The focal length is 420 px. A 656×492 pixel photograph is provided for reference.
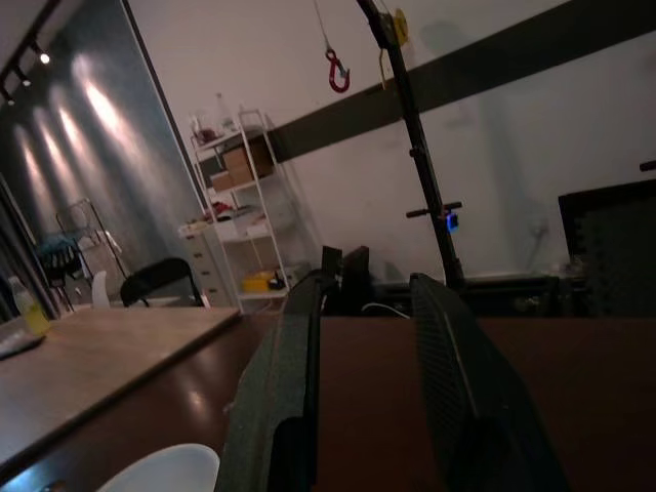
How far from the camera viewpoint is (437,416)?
8.0 cm

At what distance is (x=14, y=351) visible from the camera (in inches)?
46.03

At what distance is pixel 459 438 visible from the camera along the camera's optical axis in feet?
0.225

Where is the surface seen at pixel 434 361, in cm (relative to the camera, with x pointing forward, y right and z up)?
(8.5, 2.2, -2.5)

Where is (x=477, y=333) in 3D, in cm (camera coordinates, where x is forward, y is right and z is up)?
(8.2, 3.0, -1.9)

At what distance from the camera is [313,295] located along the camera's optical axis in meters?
0.095

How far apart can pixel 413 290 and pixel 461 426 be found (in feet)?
0.135

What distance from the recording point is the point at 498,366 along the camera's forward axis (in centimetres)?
7.5

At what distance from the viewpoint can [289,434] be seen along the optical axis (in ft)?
0.214

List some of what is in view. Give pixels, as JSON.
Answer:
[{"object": "red hoist hook", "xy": [338, 70]}]

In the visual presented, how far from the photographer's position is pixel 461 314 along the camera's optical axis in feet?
0.286

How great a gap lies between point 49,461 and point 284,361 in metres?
0.692

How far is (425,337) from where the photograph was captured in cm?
9.1
